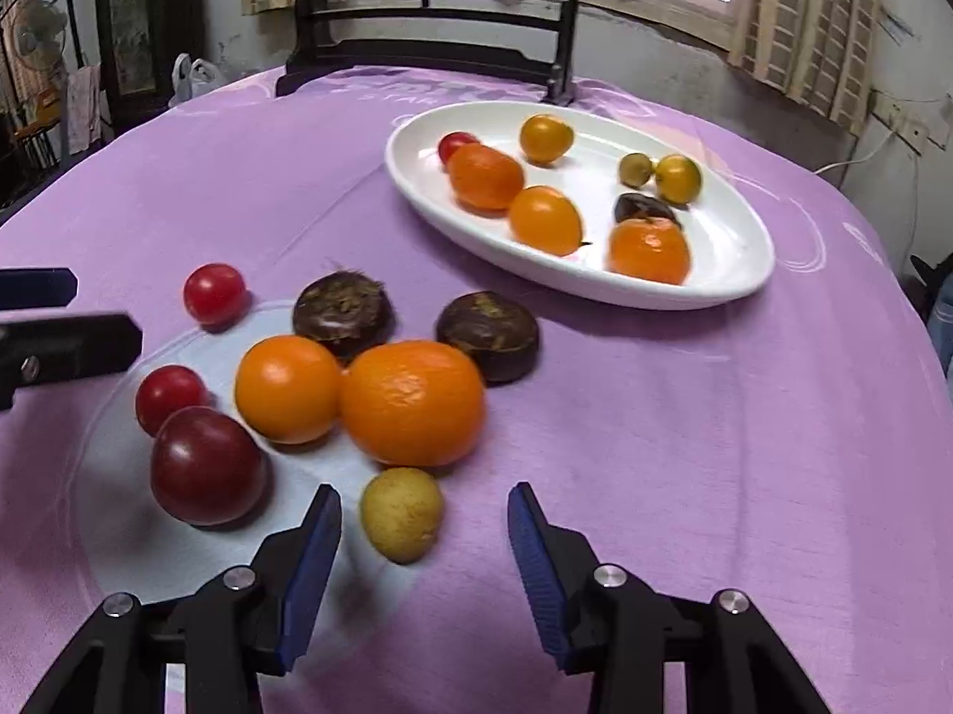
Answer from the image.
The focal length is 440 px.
Q1. If a cloth is pulled across the picture starting from the right edge, which gets covered first: the dark red plum or the small yellow fruit at pixel (403, 512)?
A1. The small yellow fruit.

Q2. From the camera's view, is it untrue that the dark red plum is not to the left of the small yellow fruit at pixel (403, 512)?
A2. Yes.

Q3. Which way, left or right, should the white oval plate at pixel (643, 295) be pushed, as seen from the camera, to bring it to the middle of the picture?
A3. Left.

